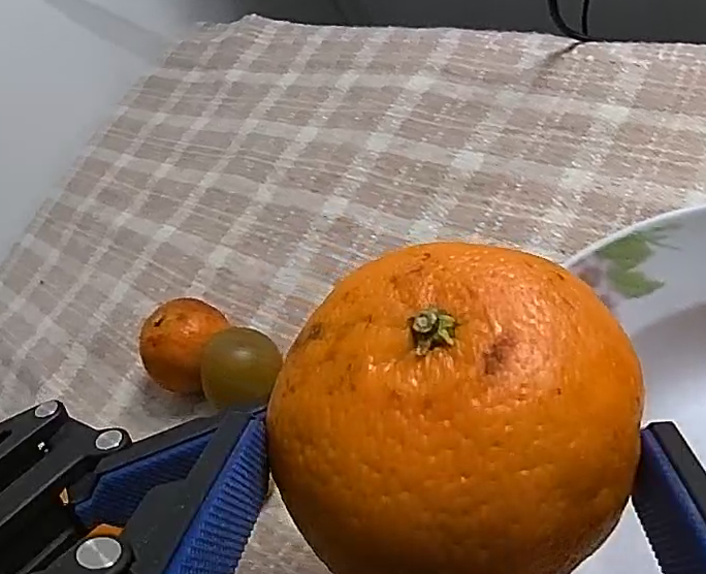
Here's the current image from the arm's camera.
is pixel x=579, y=114 more distant from the lens than pixel x=74, y=442 Answer: yes
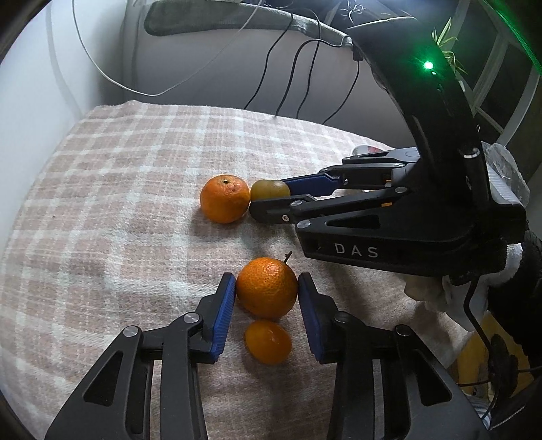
is pixel x=270, y=303 more distant from the lens than pixel x=401, y=204 Answer: yes
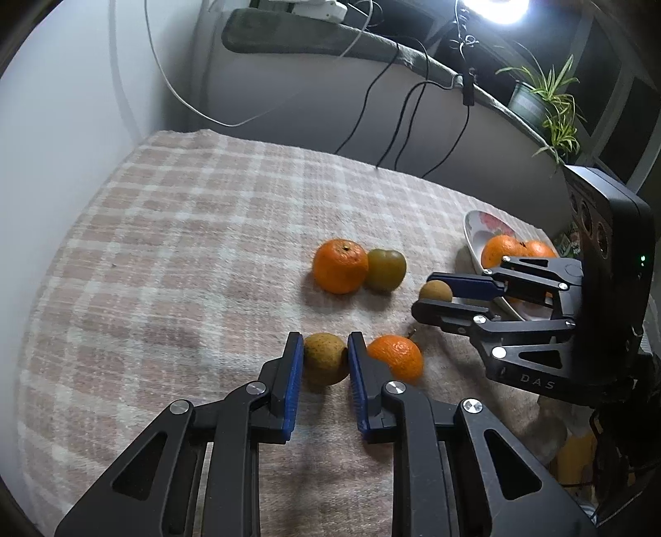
is pixel x=423, y=327 more distant from the lens than pixel x=473, y=141 Answer: no
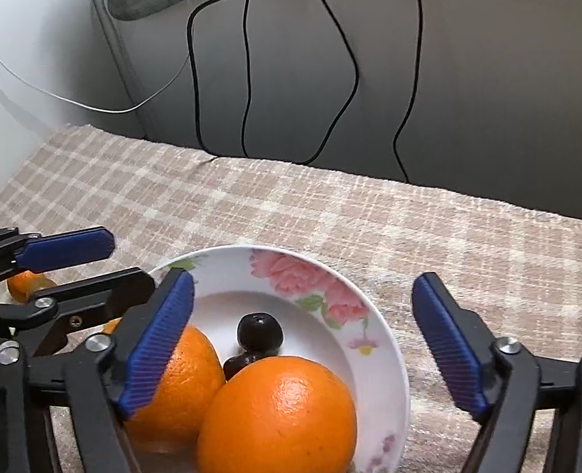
is pixel x=394, y=423 more distant from the lens than pixel x=162, y=331 Answer: yes
